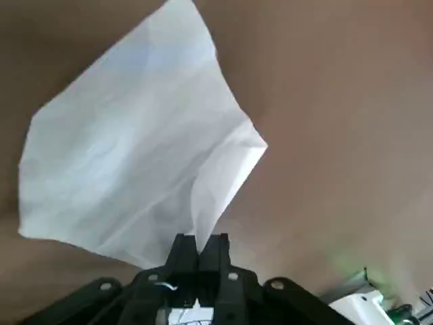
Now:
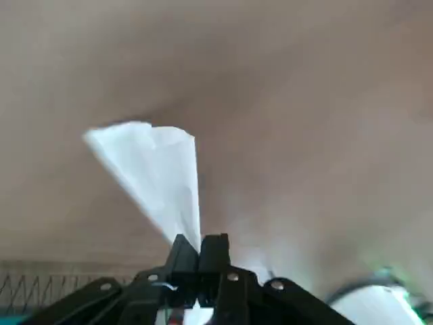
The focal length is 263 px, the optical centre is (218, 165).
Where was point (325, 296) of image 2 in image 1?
hidden
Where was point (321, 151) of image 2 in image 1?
[294, 90]
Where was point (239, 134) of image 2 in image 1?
[123, 26]
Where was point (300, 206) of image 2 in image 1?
[257, 193]
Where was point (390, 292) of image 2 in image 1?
[365, 298]
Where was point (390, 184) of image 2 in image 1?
[387, 157]
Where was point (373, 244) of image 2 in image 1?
[353, 244]
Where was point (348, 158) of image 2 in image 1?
[338, 108]
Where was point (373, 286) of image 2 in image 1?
[348, 295]
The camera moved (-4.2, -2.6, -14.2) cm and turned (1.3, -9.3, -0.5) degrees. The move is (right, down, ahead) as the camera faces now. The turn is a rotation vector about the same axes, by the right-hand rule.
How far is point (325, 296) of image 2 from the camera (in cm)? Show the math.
Match in image 1: hidden, so can't triangulate
Depth by eye ≈ 47.2 cm
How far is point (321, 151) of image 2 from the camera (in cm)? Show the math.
Match in image 1: (294, 90)
Lens distortion: small
Without the rotation = (294, 90) rotated by (-1.3, 9.3, 0.5) degrees = (343, 93)
Parallax in y = 93 - 151 = -58 px
Pixels from centre = 93 - 165 = -72 px
Depth = (focal length × move down - pixels from centre × move ahead) / parallax = (263 × (-2.6) - (-72) × (-14.2)) / (-58) = (-683.8 - 1022.4) / (-58) = -1706.2 / (-58) = 29.4 cm
